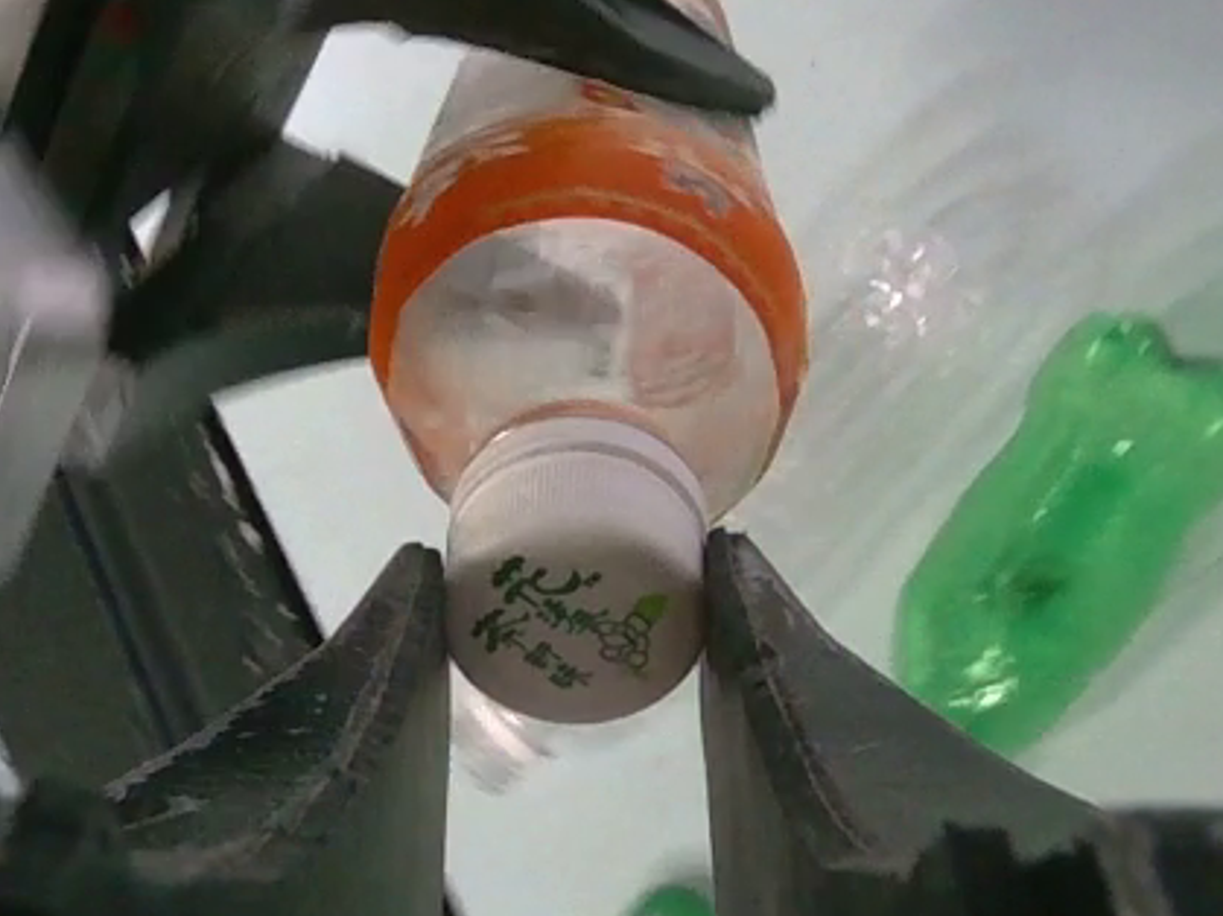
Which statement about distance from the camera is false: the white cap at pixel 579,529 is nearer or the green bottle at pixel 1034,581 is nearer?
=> The green bottle is nearer.
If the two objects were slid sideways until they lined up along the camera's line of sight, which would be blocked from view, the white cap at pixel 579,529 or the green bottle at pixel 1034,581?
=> The green bottle.
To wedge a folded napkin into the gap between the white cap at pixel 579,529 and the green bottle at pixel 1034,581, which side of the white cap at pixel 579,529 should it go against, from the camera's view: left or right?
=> Right.
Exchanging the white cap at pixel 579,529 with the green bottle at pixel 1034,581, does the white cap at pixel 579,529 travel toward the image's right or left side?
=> Right.
